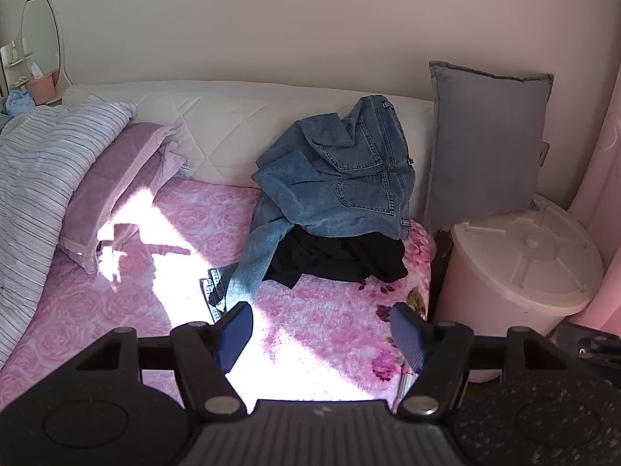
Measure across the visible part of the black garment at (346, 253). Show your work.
Real span ≈ 28.4 cm
Endpoints: (272, 258), (403, 250)
Apparent span = √((403 − 272)² + (258 − 250)²) = 131 px
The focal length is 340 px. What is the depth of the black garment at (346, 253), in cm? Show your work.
Depth = focal length × real span / apparent span = 340 × 28.4 / 131 = 73.7 cm
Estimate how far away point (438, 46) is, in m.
0.83
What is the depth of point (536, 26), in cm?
70.9
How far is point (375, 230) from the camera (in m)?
0.71
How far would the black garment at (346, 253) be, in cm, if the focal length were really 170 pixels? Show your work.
Depth = focal length × real span / apparent span = 170 × 28.4 / 131 = 36.9 cm
